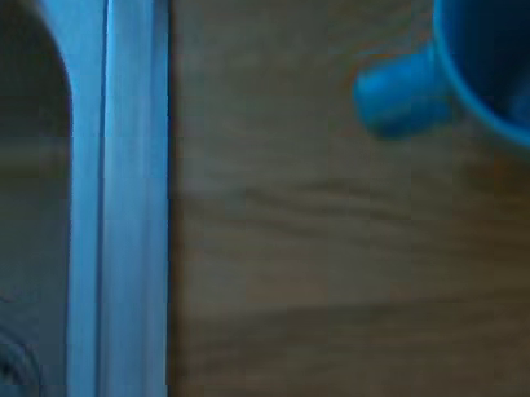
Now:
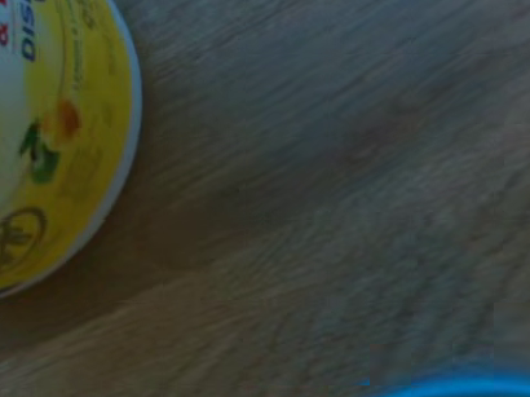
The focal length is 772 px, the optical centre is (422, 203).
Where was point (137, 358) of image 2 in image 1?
out of view
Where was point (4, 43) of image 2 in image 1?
out of view
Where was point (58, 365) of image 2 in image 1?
out of view
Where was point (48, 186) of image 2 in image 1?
out of view
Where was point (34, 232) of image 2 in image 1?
out of view
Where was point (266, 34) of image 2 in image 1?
out of view
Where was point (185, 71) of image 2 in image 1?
out of view
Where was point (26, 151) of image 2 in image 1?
out of view
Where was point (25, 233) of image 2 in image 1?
out of view
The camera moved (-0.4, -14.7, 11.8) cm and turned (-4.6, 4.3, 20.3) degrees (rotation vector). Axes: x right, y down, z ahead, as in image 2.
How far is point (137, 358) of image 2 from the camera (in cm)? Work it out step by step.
In image 1: out of view, so can't triangulate
Depth ~ 20.9 cm
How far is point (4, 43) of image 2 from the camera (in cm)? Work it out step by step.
In image 1: out of view, so can't triangulate
Depth ~ 14.8 cm
